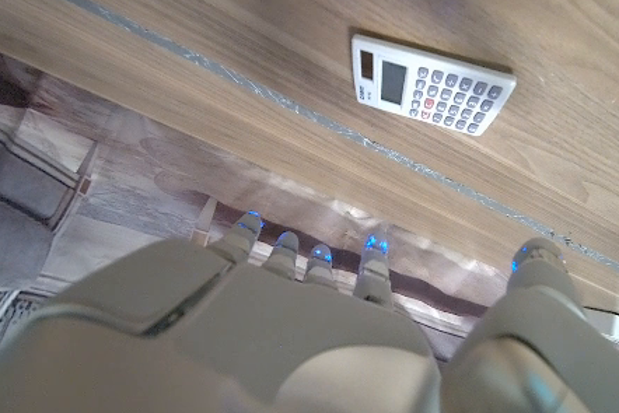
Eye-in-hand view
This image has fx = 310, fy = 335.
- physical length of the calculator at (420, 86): 8.5cm
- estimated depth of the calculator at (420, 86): 17.5cm
